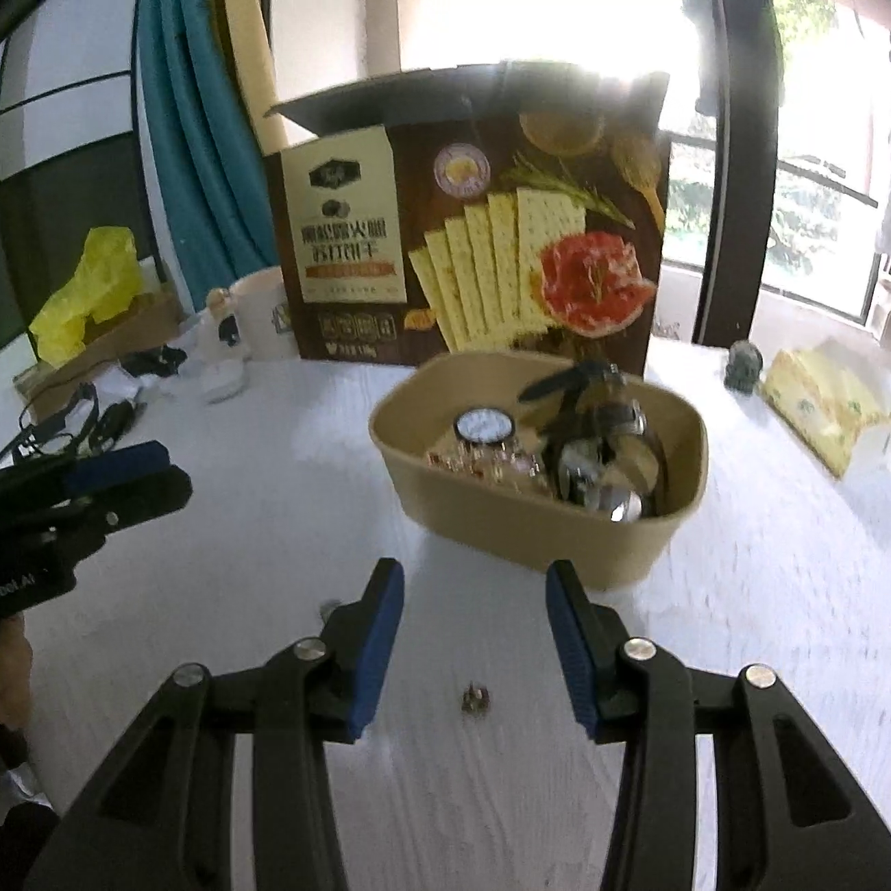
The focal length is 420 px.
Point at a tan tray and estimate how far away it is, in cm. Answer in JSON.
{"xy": [528, 530], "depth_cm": 17.9}
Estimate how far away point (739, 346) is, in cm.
32.4
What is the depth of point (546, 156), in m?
0.221
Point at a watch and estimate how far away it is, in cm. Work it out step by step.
Location: (490, 428)
Edge pixels: (454, 426), (514, 426)
Size in the image = 514 - 454 = 60 px
Actual size ~ 3.9 cm
Distance from the camera = focal length * actual size / size in the image = 420 * 3.9 / 60 = 27.3 cm
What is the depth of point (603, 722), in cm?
6.2
